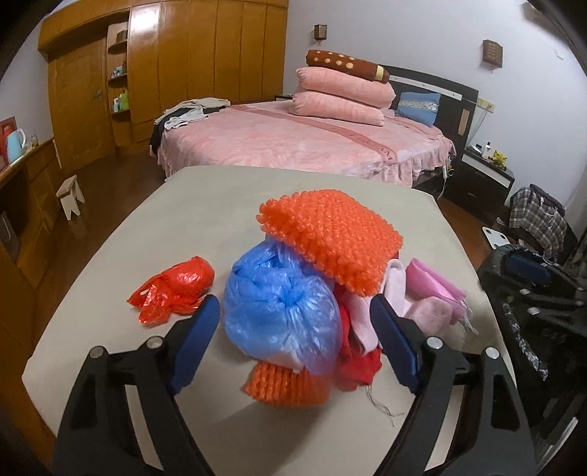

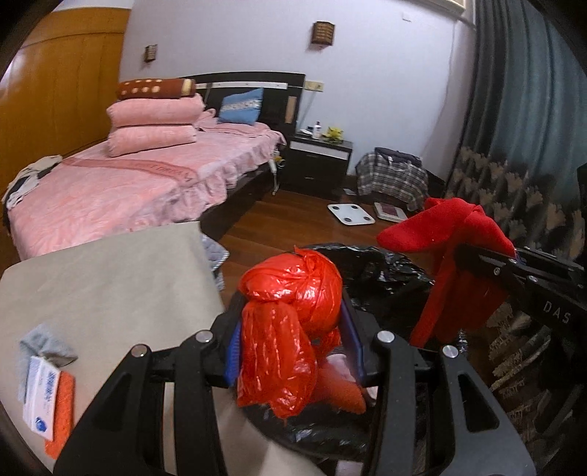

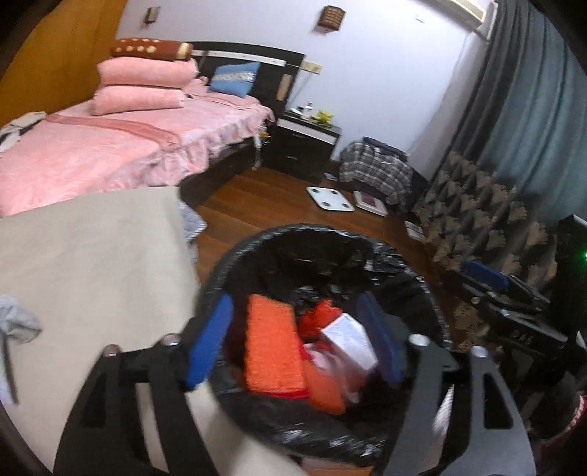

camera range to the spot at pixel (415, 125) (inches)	63.9
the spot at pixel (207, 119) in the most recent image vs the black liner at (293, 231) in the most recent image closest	black liner at (293, 231) in the most recent image
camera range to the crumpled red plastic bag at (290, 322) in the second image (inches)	3.3
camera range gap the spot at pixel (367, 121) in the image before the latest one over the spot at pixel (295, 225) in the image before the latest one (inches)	11.0
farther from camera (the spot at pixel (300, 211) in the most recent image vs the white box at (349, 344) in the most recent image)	spot at pixel (300, 211) in the most recent image
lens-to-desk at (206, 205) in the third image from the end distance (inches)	13.7
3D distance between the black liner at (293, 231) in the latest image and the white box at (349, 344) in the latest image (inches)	7.5
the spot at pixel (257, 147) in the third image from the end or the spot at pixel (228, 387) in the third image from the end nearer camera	spot at pixel (228, 387) in the third image from the end
